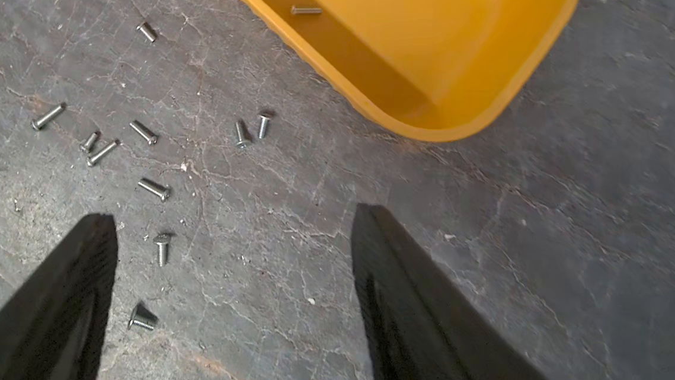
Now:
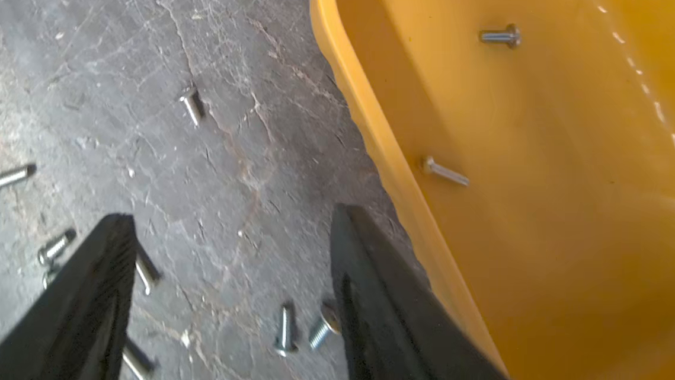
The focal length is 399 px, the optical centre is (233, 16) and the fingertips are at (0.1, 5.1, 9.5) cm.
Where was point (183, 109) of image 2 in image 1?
[143, 37]
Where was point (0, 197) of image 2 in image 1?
[49, 128]
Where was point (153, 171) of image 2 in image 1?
[136, 78]
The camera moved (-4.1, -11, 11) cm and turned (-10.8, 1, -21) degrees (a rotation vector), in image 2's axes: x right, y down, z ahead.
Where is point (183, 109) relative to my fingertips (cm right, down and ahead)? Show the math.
Same point in image 1: (143, 37)
Lens distortion: small
Without the rotation = (143, 37) rotated by (10.8, -1, 21) degrees = (147, -73)
Parallax in y = -73 - 109 = -182 px
Pixels from centre = -73 - 16 = -89 px
Depth = (focal length * move down - pixels from centre * move ahead) / parallax = (399 * (-11) - (-89) * 11) / (-182) = (-4389 - (-979)) / (-182) = -3410 / (-182) = 18.7 cm
Right of the camera ~ -2.4 cm
Down from the camera ~ 4.1 cm
Offset = (right, down, depth) - fingertips = (-2.4, 4.1, 18.7) - (0.1, 5.1, 9.5) = (-2.5, -1.0, 9.2) cm
Between the fingers? no
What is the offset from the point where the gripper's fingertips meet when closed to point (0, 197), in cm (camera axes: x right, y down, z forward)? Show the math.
Same point in image 1: (49, 128)
Lens distortion: small
Without the rotation = (49, 128) rotated by (10.8, -1, 21) degrees = (30, -21)
Parallax in y = -21 - 197 = -218 px
Pixels from centre = -21 - 16 = -37 px
Depth = (focal length * move down - pixels from centre * move ahead) / parallax = (399 * (-11) - (-37) * 11) / (-218) = (-4389 - (-407)) / (-218) = -3982 / (-218) = 18.3 cm
Right of the camera ~ -10.7 cm
Down from the camera ~ 7.8 cm
Offset = (right, down, depth) - fingertips = (-10.7, 7.8, 18.3) - (0.1, 5.1, 9.5) = (-10.8, 2.7, 8.8) cm
Between the fingers? no
